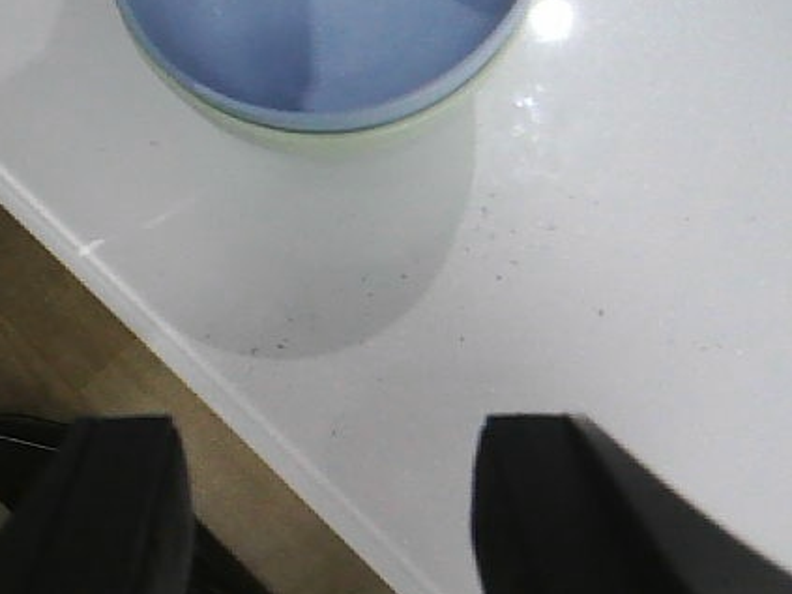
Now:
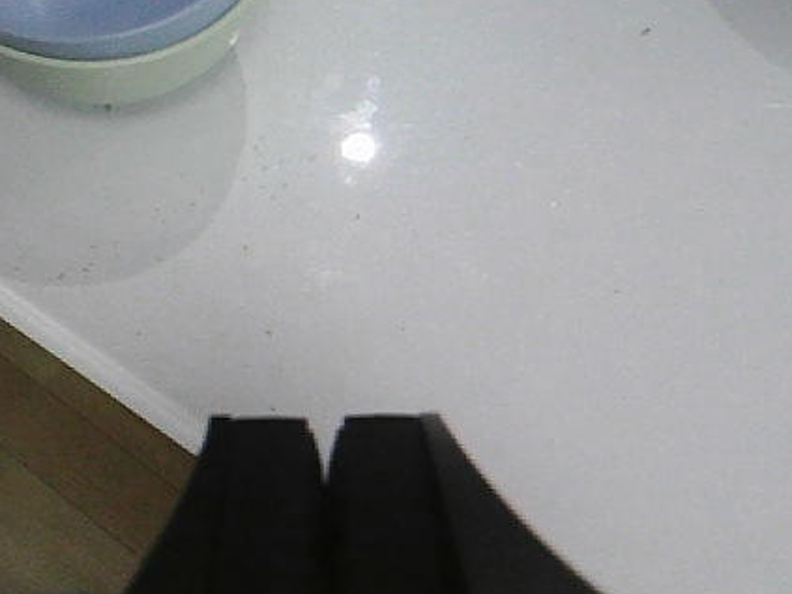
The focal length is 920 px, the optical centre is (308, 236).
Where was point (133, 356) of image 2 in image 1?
[327, 458]
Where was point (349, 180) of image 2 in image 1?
[594, 264]
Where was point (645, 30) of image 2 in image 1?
out of view
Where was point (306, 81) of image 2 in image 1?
[551, 126]
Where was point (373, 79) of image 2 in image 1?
[635, 129]
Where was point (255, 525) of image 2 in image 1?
on the gripper
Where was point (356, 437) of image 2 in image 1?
on the gripper
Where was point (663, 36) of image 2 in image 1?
out of view
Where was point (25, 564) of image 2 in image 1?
[187, 448]
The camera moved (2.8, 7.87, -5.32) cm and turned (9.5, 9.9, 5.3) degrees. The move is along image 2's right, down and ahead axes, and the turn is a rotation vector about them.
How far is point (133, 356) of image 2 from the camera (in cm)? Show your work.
In image 1: (327, 458)
Lens distortion: small
Corrected for the turn = (327, 458) rotated by (-9.5, -9.9, -5.3) degrees = (193, 636)
Parallax in y = 636 - 356 = 280 px
Pixels from centre = 636 - 236 = 400 px
Depth = (focal length * move down - pixels from centre * move ahead) / parallax = (920 * 7.87 - 400 * (-5.32)) / 280 = (7240.4 - (-2128)) / 280 = 9368.4 / 280 = 33.5 cm
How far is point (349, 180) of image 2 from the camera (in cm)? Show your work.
In image 1: (594, 264)
Lens distortion: small
Corrected for the turn = (594, 264) rotated by (-9.5, -9.9, -5.3) degrees = (438, 396)
Parallax in y = 396 - 180 = 216 px
Pixels from centre = 396 - 236 = 160 px
Depth = (focal length * move down - pixels from centre * move ahead) / parallax = (920 * 7.87 - 160 * (-5.32)) / 216 = (7240.4 - (-851.2)) / 216 = 8091.6 / 216 = 37.5 cm
